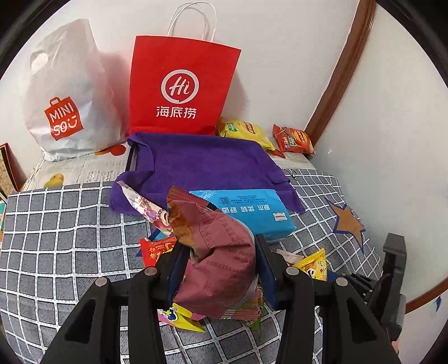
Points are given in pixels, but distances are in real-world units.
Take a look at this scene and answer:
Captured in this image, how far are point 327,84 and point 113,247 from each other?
2.781 feet

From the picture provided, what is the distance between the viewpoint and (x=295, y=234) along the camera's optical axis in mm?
313

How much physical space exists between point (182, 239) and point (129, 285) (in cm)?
4.2

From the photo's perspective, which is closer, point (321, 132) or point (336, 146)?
point (336, 146)

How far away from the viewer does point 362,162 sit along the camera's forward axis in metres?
0.465

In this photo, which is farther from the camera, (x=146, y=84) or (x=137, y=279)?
(x=146, y=84)

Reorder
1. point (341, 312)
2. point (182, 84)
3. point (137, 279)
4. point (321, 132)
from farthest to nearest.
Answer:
1. point (321, 132)
2. point (182, 84)
3. point (137, 279)
4. point (341, 312)

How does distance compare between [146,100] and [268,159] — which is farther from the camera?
[268,159]

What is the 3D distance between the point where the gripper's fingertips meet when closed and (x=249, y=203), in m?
0.134

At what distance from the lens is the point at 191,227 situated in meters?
0.099

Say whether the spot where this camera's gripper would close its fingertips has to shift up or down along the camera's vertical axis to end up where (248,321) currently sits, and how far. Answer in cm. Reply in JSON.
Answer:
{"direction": "down", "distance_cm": 12.5}

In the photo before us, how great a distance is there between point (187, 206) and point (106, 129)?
1.175 feet

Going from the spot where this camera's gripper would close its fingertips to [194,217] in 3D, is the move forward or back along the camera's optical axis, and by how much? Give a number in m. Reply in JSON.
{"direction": "back", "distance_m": 0.031}

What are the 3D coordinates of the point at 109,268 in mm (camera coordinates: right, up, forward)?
(-152, -101, 182)

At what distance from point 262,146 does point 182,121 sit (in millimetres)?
255

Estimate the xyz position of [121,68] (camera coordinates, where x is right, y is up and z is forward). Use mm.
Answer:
(-251, 321, 294)

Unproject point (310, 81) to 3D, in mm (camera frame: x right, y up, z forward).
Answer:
(340, 428, 478)

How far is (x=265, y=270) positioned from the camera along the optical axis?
0.266ft

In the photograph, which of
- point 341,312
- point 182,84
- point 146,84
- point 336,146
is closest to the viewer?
point 341,312

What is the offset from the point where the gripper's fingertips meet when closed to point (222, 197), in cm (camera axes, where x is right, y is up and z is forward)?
(0.3, 3.0, 11.8)

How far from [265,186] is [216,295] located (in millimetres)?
322

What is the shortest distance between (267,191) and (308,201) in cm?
18.2

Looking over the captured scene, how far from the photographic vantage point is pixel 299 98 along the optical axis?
537mm

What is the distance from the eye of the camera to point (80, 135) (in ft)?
0.875

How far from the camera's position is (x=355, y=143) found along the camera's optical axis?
479mm

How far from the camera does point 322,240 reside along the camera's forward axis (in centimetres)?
31.8

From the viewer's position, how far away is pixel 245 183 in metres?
0.372
